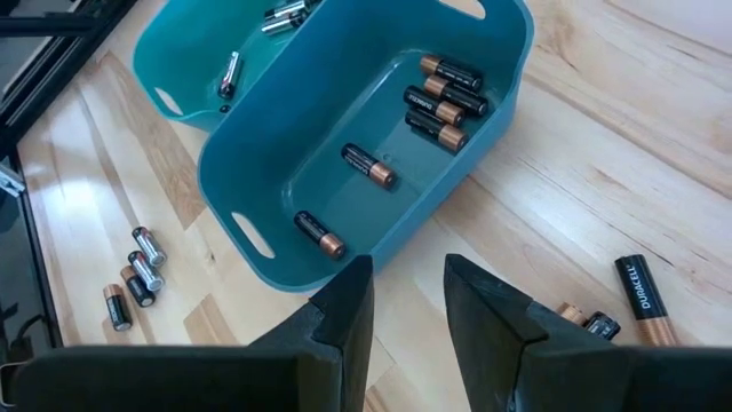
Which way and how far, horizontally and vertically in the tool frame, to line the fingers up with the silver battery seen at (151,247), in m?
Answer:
left: 0.222 meters / down: 0.102 meters
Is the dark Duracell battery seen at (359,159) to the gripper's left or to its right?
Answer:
left
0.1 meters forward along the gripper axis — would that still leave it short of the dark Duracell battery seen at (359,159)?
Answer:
yes
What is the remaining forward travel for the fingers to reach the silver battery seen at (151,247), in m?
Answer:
about 0.223 meters
